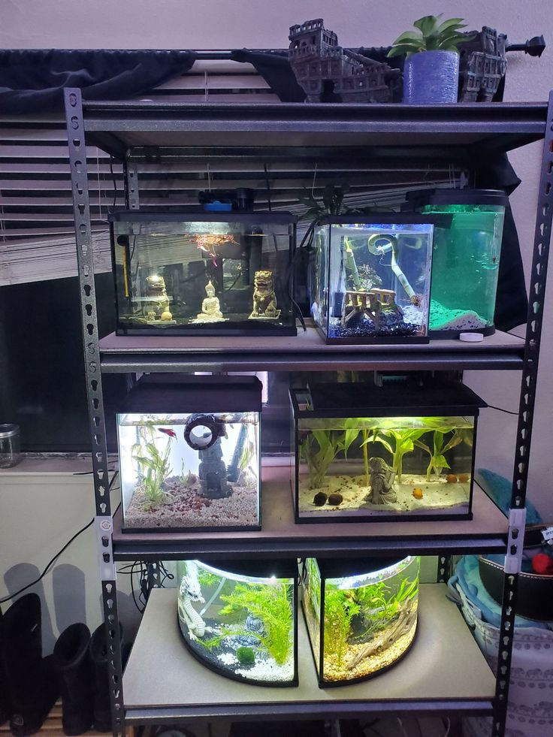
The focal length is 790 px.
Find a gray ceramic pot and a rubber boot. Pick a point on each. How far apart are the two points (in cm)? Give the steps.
Gray ceramic pot: at (431, 77), depth ≈ 158.2 cm
Rubber boot: at (101, 678), depth ≈ 203.1 cm
Offset across the image ≈ 157.3 cm
Depth offset = 203.1 − 158.2 = 44.9 cm
Distance = √(offset across the image² + depth offset²) = √(157.3² + 44.9²) = 163.6 cm
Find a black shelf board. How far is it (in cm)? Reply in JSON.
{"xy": [304, 354], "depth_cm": 163.2}
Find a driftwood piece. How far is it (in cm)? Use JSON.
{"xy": [386, 636], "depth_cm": 184.7}
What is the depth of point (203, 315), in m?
1.693
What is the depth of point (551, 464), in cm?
224.8
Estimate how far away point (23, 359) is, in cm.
230.1
